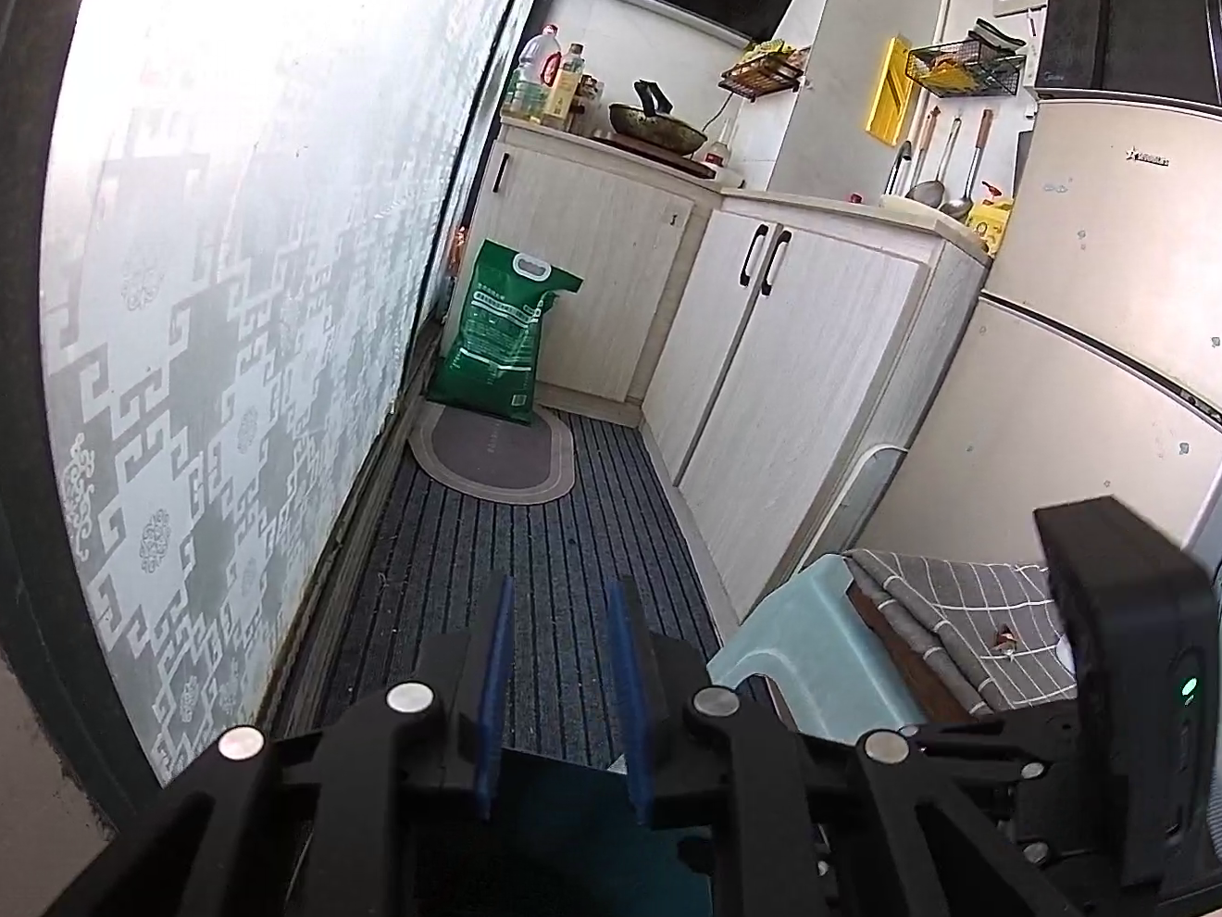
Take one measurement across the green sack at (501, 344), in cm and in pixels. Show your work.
True span ≈ 40.5 cm
Endpoints: (479, 409), (533, 257)
Apparent span = sqrt((533 - 479)^2 + (409 - 257)^2) = 161 px
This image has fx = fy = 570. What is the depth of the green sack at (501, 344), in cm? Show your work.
Depth = focal length * true span / apparent span = 570 * 40.5 / 161 = 143.4 cm
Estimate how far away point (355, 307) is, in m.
0.502
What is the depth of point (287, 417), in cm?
37.4
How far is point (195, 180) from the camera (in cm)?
16.0
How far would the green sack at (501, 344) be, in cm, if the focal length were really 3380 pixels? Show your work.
Depth = focal length * true span / apparent span = 3380 * 40.5 / 161 = 850.2 cm
